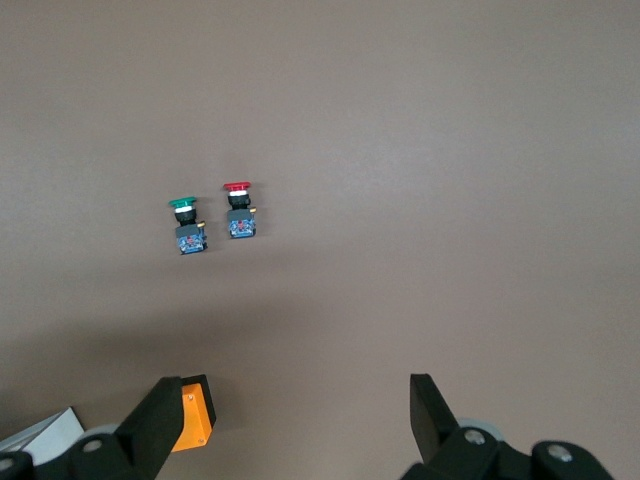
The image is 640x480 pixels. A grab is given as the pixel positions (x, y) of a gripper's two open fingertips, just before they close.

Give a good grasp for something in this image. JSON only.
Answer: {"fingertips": [[223, 212], [262, 208]]}

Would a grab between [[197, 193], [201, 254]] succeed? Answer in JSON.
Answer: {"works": true}

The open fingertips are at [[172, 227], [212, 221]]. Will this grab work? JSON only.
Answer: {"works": true}

